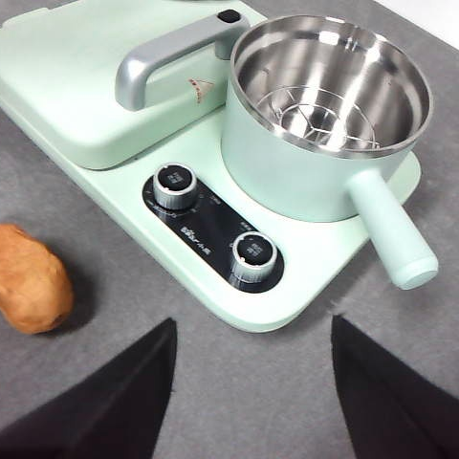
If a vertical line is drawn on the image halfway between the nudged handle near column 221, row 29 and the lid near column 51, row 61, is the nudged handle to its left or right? Right
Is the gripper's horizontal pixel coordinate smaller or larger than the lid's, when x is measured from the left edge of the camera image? Larger
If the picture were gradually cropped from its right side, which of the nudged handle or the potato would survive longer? The potato
